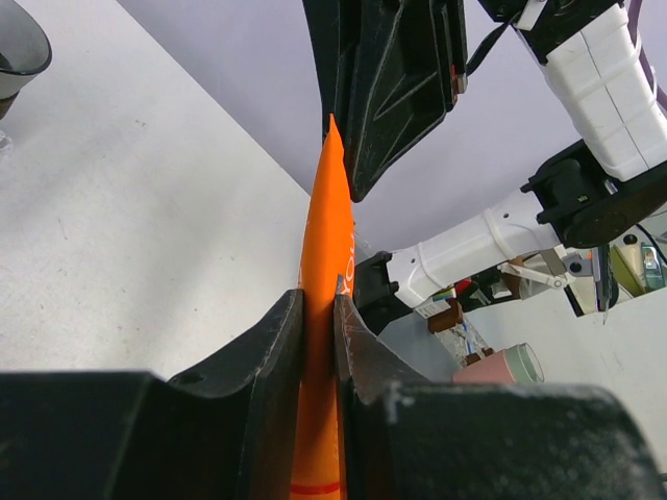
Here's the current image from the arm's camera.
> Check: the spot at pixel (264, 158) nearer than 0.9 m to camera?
Yep.
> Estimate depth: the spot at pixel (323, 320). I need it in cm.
Approx. 13.6 cm.
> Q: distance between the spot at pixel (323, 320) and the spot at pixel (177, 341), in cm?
Approx. 32.2 cm.
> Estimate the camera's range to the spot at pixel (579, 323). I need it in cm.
Approx. 219.0 cm.
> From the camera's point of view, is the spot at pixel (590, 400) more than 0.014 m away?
Yep.
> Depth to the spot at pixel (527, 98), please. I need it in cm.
Approx. 67.1 cm.
